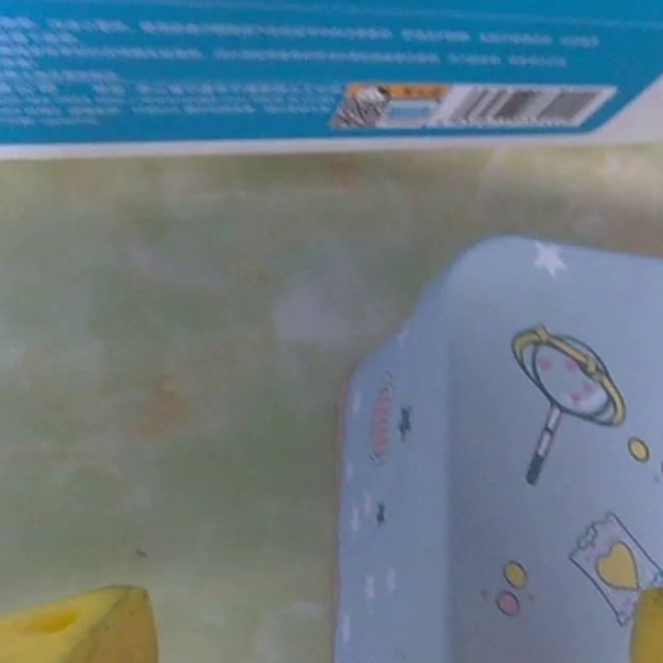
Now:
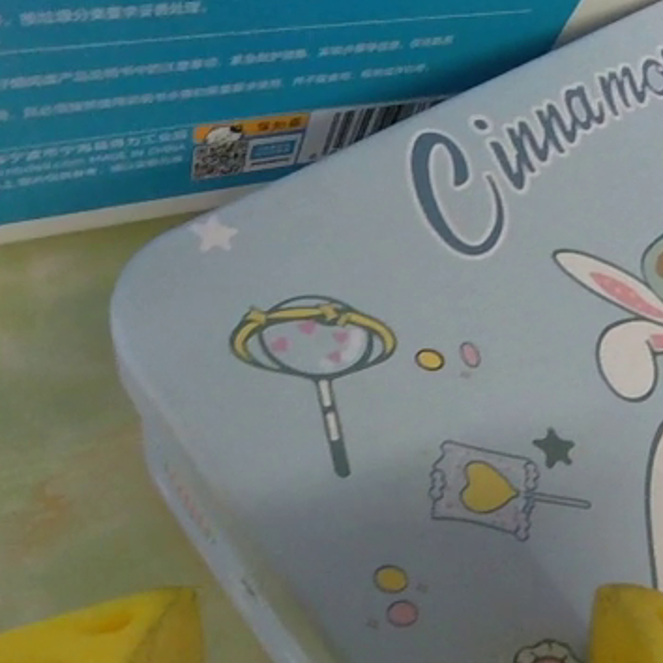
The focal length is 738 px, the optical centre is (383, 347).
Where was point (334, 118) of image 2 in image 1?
[469, 93]
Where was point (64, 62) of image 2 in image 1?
[263, 17]
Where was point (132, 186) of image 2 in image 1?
[277, 125]
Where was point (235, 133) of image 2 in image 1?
[381, 94]
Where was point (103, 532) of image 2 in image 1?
[209, 431]
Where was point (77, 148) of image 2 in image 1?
[244, 88]
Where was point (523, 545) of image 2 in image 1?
moved
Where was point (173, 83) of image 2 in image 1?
[346, 45]
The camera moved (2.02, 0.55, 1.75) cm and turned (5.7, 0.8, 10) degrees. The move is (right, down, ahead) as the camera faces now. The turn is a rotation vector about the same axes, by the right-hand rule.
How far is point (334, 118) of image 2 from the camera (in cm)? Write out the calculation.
Match in image 1: (469, 93)
Lens distortion: small
Corrected for the turn = (469, 93) rotated by (-5.7, -0.8, -10) degrees = (419, 163)
Disparity in x = 419 - 334 = 85 px
Pixels from centre = 419 - 383 = 36 px
Depth = (focal length * move right - pixels from centre * move ahead) / disparity = (738 * 2.02 - 36 * 1.75) / 85 = (1490.76 - 63) / 85 = 1427.76 / 85 = 16.8 cm
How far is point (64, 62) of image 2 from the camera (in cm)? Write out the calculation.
Match in image 1: (263, 17)
Lens distortion: small
Corrected for the turn = (263, 17) rotated by (-5.7, -0.8, -10) degrees = (210, 126)
Disparity in x = 210 - 64 = 146 px
Pixels from centre = 210 - 383 = -173 px
Depth = (focal length * move right - pixels from centre * move ahead) / disparity = (738 * 2.02 - (-173) * 1.75) / 146 = (1490.76 - (-302.75)) / 146 = 1793.51 / 146 = 12.3 cm
